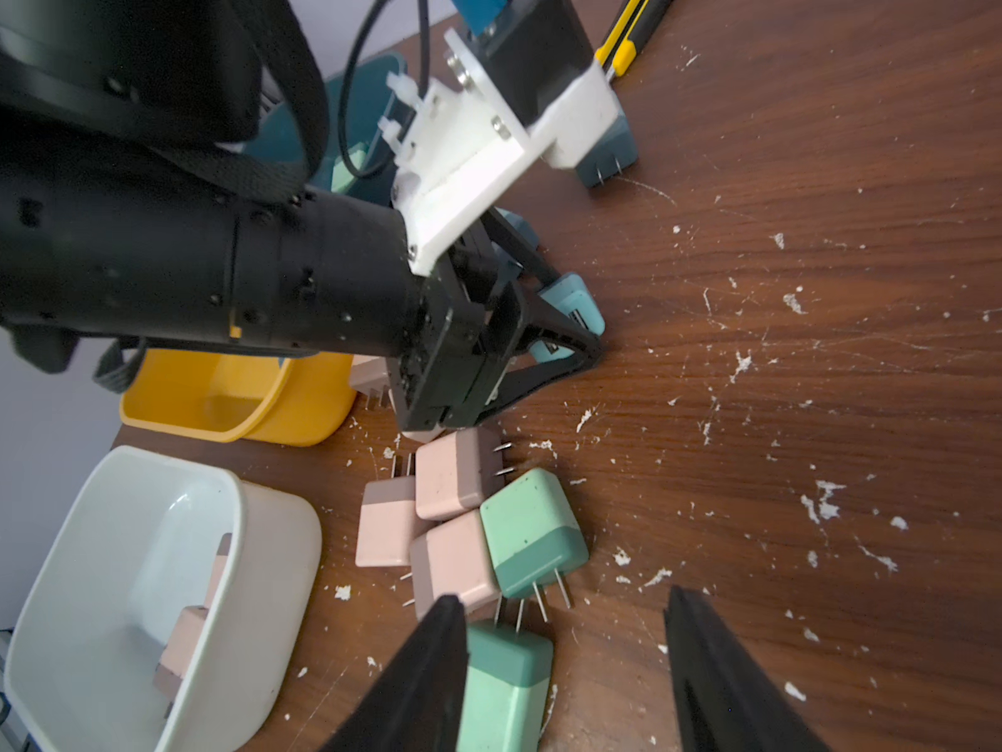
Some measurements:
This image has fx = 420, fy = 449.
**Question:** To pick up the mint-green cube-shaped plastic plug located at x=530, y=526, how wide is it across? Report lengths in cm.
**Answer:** 4.6 centimeters

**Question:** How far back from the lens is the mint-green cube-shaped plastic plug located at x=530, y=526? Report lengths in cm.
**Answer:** 20.9 centimeters

